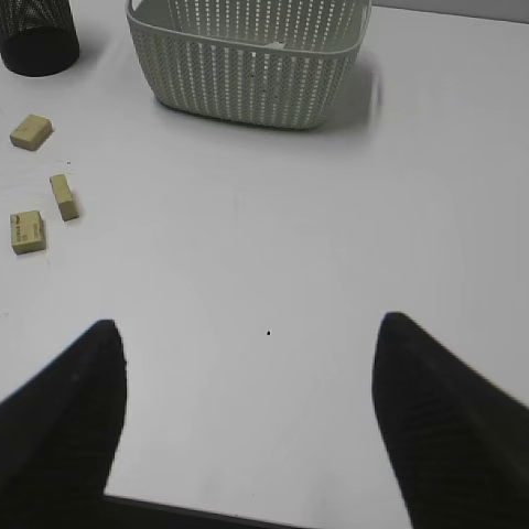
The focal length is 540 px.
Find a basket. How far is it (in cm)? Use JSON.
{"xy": [250, 61], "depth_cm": 44.2}
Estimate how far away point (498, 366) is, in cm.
37.0
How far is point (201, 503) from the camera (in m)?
0.310
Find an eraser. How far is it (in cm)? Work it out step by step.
Location: (28, 231)
Opposite edges: (27, 212), (29, 253)
Size in the image = √((29 − 27)² + (253 − 212)²) = 41 px
Actual size ≈ 3.2 cm
Depth = focal length × actual size ÷ size in the image = 540 × 3.2 ÷ 41 = 42.1 cm
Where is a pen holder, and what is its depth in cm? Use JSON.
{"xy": [30, 33], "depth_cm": 51.2}
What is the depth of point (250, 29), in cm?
57.4
